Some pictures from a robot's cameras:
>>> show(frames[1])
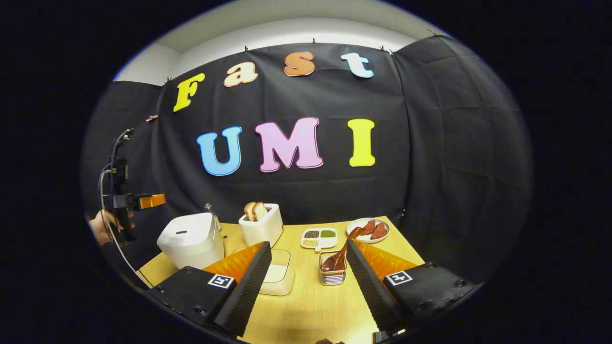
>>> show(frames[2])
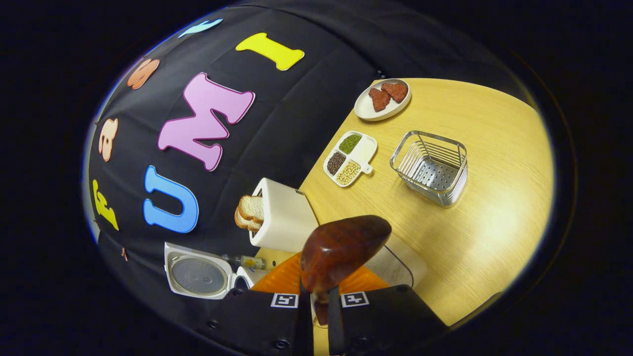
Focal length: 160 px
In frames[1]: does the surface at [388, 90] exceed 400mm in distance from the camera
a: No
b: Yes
b
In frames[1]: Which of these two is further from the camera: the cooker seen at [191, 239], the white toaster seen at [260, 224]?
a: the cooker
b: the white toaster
b
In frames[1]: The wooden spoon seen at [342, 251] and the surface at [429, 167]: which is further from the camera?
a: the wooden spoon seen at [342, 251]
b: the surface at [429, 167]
b
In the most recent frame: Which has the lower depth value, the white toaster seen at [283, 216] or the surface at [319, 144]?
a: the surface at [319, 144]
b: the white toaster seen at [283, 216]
b
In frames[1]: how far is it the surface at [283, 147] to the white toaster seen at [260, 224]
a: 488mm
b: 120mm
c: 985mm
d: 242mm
a
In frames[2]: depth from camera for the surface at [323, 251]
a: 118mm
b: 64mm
b
